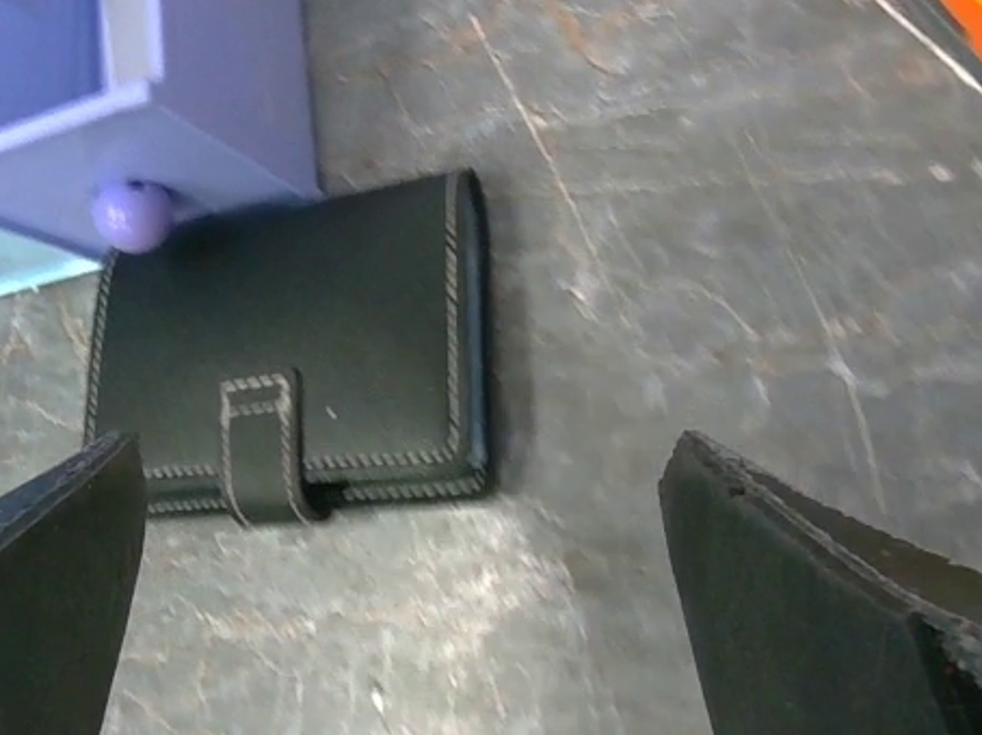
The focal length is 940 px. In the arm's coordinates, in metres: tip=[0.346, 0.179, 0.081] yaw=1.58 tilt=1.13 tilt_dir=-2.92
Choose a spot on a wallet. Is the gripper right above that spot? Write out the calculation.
Wallet: pixel (286, 364)
Spot straight below the gripper: (537, 474)
Gap right in the picture ≈ -0.054 m
Gap up in the picture ≈ 0.025 m
Picture right, in the arm's axes = (cos(yaw), sin(yaw)) = (cos(1.58), sin(1.58)) = (-0.009, 1.000)
Picture up, in the arm's axes = (-sin(yaw), cos(yaw)) = (-1.000, -0.009)
Move = gap right × picture right + gap up × picture up = -0.054 × (-0.009, 1.000) + 0.025 × (-1.000, -0.009) = (-0.025, -0.054) m
Goal = tip + move = (0.346, 0.179) + (-0.025, -0.054) = (0.321, 0.125) m
Distance to move = √((-0.025)² + (-0.054)²) = 0.060 m
Lined up (within 0.02 m)? 0.060 ≥ 0.02, so no
